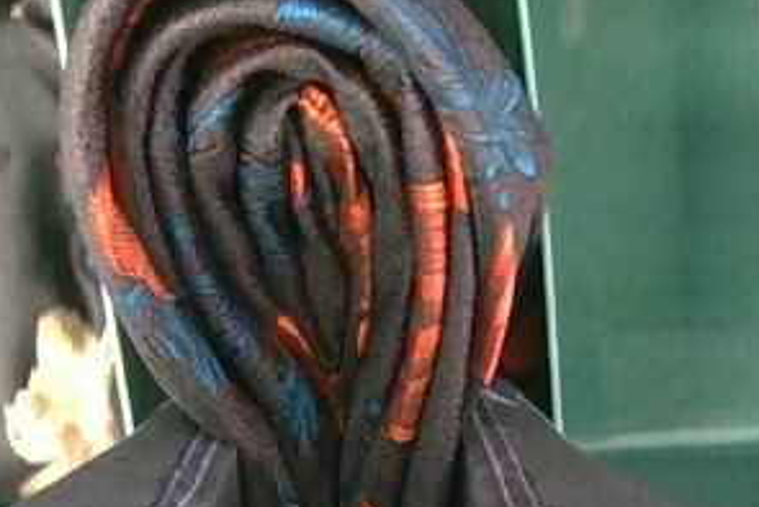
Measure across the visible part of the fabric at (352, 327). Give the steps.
Physical size ≈ 3.7 cm
Edges: (177, 402), (523, 255)
Size in pixels = √((523 − 177)² + (402 − 255)²) = 376 px
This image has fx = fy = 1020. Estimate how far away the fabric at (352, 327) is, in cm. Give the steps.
Distance from the camera = focal length × physical size / size in pixels = 1020 × 3.7 / 376 = 10.0 cm
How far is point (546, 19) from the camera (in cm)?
18.0
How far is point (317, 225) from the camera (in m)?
0.106
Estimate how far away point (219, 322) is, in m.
0.103
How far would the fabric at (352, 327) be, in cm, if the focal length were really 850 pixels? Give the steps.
Distance from the camera = focal length × physical size / size in pixels = 850 × 3.7 / 376 = 8.4 cm
